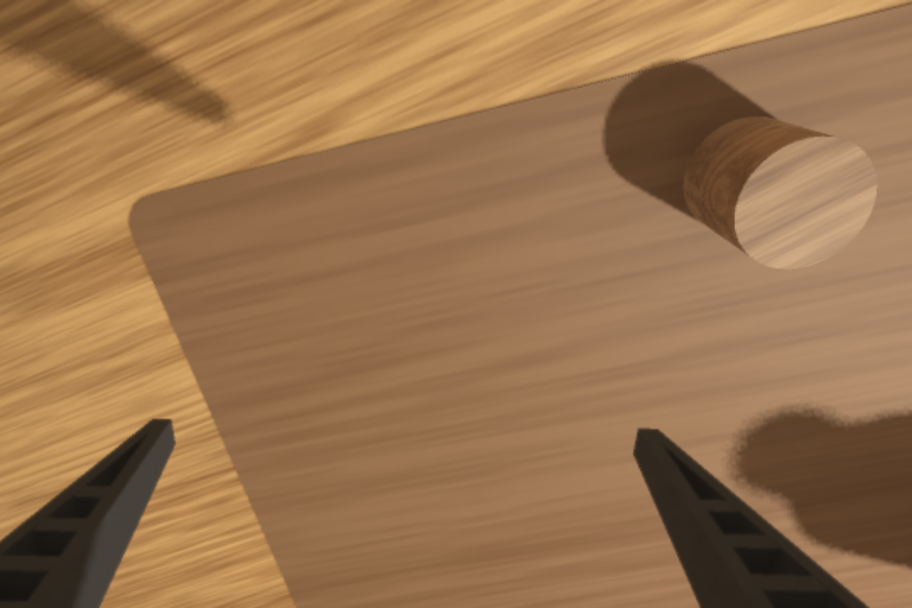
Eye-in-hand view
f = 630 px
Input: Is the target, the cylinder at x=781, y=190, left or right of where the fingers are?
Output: right
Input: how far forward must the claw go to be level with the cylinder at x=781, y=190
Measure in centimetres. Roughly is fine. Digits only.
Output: 6
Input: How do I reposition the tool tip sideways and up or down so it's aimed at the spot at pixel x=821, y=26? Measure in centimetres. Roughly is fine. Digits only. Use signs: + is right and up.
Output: 11, 7
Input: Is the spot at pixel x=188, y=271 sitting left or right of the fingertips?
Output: left
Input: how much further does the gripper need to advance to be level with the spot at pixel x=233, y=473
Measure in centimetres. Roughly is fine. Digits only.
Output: 9
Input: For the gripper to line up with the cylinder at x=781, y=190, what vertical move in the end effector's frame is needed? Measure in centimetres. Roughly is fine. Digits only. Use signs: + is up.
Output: 3
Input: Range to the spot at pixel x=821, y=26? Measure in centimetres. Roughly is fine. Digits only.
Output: 17
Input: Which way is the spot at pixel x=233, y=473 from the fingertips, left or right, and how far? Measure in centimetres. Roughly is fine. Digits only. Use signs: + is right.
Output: -6
